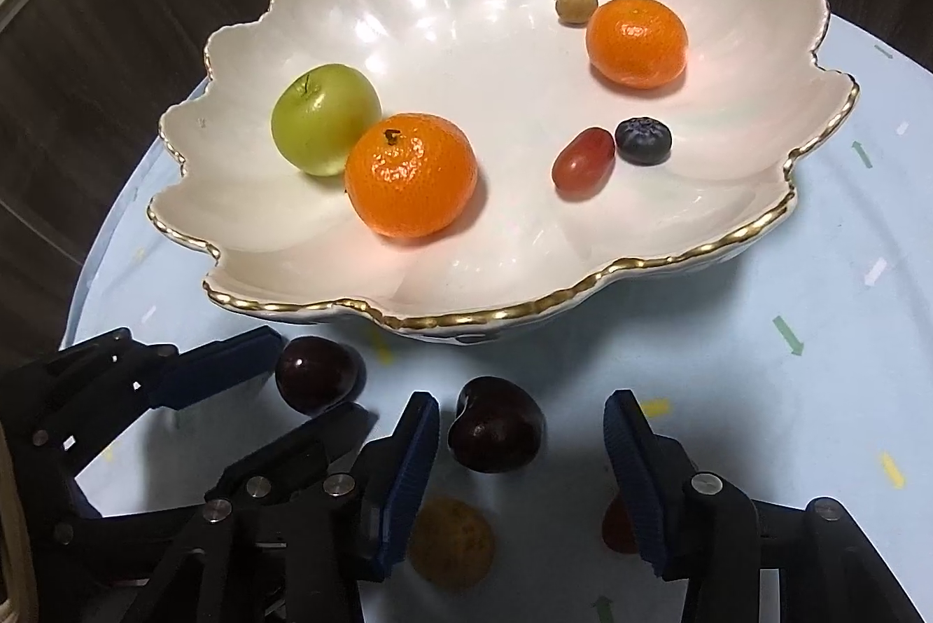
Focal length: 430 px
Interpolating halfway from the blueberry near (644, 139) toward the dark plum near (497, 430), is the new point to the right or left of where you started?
Left.
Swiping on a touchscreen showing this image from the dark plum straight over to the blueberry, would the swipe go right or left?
Right.
